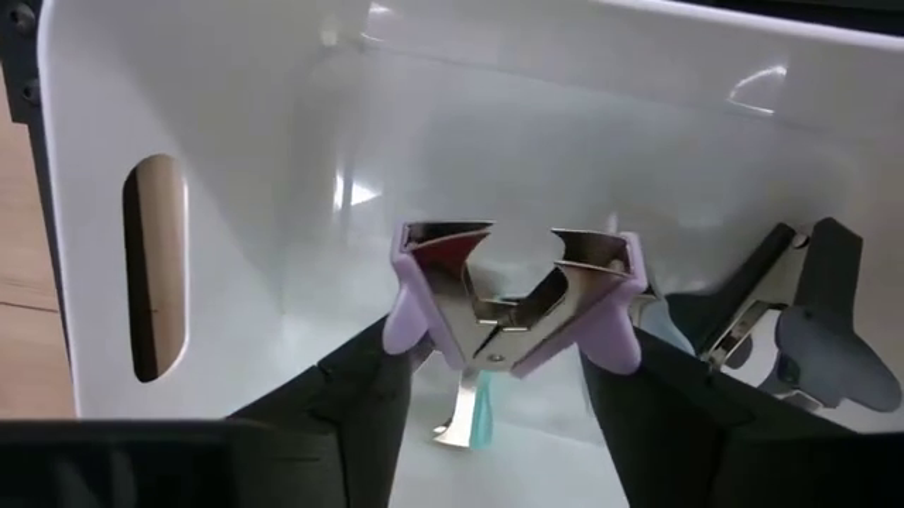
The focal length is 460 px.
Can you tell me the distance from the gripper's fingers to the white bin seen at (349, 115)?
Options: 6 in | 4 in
4 in
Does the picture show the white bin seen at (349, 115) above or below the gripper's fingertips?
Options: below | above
above
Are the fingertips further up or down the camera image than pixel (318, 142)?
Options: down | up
down
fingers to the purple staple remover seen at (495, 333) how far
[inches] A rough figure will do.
1 in
